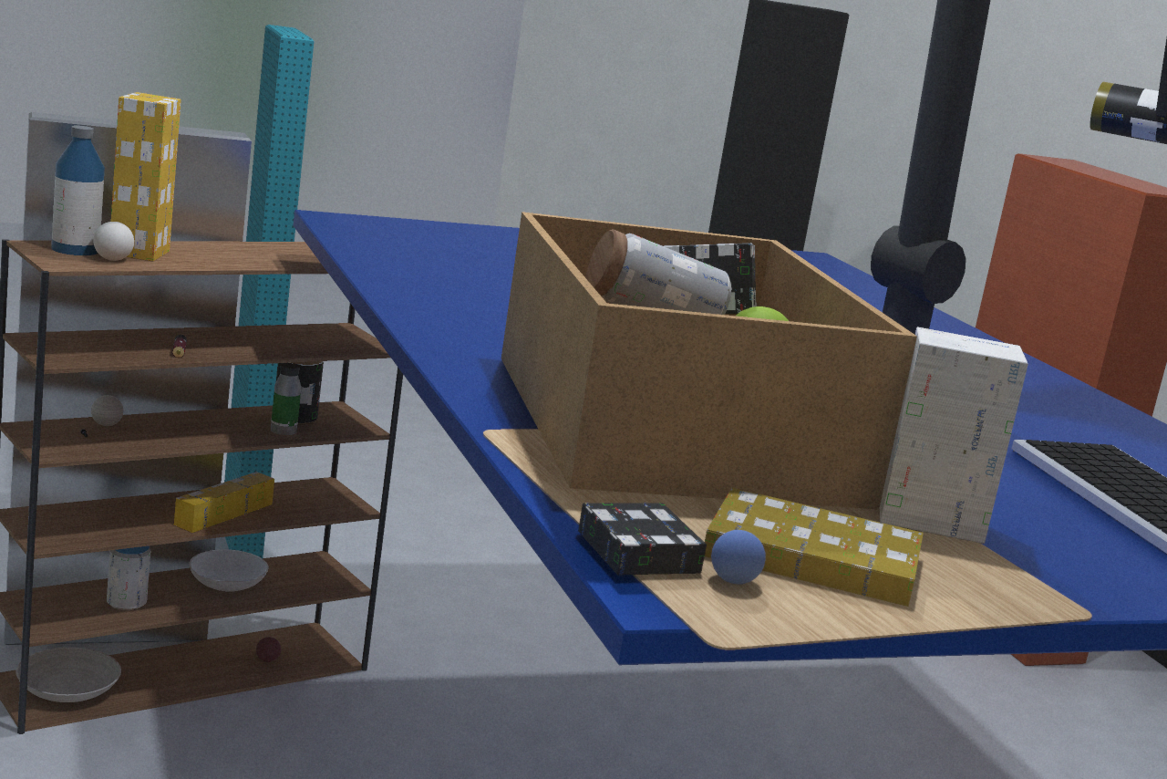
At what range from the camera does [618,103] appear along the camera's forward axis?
594.8 cm

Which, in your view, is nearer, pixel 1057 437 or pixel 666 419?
pixel 666 419

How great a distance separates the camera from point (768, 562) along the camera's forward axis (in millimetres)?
1252

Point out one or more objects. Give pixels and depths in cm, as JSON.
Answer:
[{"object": "book", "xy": [823, 545], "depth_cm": 126.4}, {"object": "box", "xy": [953, 434], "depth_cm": 137.4}]

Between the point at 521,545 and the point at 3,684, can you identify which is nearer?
the point at 3,684

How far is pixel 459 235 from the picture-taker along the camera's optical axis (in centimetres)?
238.2

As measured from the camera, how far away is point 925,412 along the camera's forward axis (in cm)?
137.3

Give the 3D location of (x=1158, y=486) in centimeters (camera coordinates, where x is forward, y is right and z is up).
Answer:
(160.1, 60.0, -10.1)

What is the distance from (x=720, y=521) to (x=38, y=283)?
1.50 meters

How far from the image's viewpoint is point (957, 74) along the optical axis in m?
1.74

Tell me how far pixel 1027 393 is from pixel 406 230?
96.3 cm

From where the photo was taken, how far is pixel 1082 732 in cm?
287.1

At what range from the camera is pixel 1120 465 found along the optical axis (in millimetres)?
1657

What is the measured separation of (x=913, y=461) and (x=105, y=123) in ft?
4.93

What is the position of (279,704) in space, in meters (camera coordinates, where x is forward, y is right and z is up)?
(2.523, -0.500, -0.518)

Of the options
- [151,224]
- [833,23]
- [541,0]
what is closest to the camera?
[151,224]

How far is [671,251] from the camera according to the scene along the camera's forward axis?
151.9 centimetres

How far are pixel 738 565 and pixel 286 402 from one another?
140.8cm
